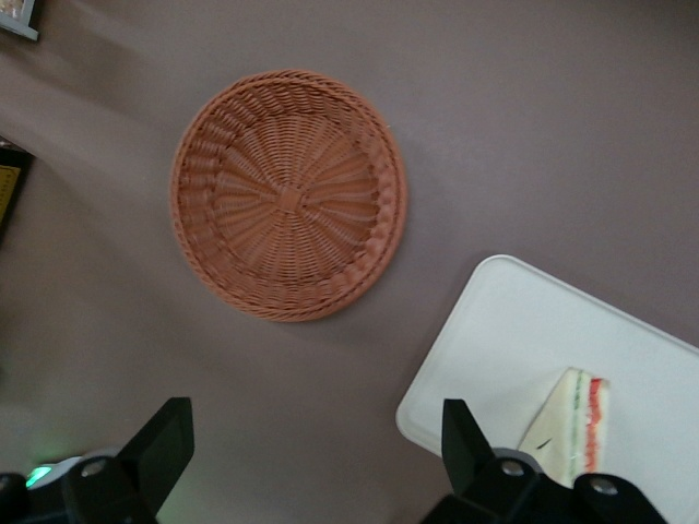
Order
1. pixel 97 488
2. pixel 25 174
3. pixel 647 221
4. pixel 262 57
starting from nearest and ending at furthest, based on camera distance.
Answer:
pixel 97 488 < pixel 647 221 < pixel 262 57 < pixel 25 174

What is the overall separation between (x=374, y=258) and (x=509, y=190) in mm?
183

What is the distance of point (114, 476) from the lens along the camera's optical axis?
0.102 meters

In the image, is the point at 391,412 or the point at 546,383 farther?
the point at 391,412

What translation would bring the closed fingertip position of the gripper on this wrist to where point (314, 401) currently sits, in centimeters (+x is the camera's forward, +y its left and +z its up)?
(40.8, 4.0, -12.8)

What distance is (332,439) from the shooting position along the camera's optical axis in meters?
0.571

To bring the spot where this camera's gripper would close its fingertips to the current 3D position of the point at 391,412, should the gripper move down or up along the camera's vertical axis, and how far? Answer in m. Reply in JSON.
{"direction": "down", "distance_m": 0.137}

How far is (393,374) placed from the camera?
0.549m

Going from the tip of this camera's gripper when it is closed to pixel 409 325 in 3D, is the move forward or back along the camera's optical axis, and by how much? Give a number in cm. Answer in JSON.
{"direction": "forward", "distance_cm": 37.6}

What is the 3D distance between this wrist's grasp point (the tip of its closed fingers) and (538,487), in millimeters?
85

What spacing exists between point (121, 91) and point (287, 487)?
0.596 metres

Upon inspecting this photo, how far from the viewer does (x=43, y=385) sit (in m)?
0.645

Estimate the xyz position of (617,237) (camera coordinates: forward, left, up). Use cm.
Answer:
(48.9, -30.8, 3.5)

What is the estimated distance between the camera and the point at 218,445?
60.2 centimetres

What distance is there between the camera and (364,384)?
0.557 meters

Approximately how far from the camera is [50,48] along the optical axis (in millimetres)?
593

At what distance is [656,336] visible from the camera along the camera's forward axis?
49.0 cm

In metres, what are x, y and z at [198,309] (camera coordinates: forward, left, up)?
(0.589, 0.215, -0.058)

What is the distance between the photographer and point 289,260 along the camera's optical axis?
21.43 inches

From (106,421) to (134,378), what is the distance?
0.087 m

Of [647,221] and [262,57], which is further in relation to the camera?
[262,57]

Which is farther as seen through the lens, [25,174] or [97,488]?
[25,174]

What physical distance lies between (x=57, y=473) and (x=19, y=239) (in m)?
0.344

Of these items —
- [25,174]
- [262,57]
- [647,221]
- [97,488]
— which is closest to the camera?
[97,488]

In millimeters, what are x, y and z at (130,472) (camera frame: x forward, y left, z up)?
(111, 59, -54)

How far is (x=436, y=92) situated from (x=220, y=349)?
17.34 inches

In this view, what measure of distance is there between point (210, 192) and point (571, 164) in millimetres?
446
